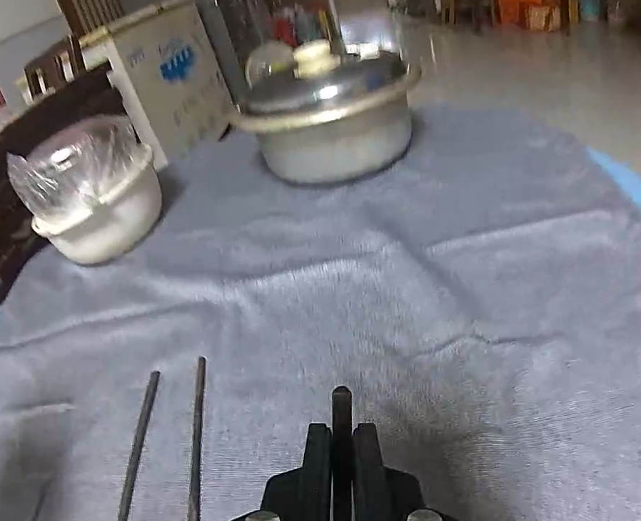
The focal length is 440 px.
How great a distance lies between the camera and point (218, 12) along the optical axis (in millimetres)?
2479

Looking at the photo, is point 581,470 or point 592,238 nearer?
point 581,470

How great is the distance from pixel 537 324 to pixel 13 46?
7.801ft

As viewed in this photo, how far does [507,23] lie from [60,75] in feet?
12.119

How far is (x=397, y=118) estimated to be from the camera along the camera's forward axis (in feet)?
1.479

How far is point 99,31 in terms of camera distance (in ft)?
4.453

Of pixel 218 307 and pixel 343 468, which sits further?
pixel 218 307

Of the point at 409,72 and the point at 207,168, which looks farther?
the point at 207,168

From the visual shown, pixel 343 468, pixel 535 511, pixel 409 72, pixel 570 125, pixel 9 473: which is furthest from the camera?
pixel 570 125

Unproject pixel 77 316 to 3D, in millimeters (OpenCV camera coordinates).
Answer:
(-268, 53, 428)

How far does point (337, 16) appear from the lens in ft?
14.286

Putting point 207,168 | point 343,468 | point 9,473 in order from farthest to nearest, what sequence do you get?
point 207,168, point 9,473, point 343,468

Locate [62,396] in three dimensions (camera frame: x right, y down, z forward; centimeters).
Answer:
(-24.1, 11.7, 34.1)

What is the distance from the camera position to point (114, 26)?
4.672ft

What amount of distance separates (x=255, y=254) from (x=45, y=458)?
27.1 centimetres

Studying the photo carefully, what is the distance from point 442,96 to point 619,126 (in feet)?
3.101

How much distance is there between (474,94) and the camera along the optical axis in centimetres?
215.2

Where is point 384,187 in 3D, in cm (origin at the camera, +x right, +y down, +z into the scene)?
(6.6, -7.6, 45.0)

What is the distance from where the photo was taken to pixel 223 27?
2.543 meters

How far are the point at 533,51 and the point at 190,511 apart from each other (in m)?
3.411

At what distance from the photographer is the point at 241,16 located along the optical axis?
288.3cm

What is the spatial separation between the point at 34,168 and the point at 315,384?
405 mm

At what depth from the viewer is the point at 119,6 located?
237.9cm
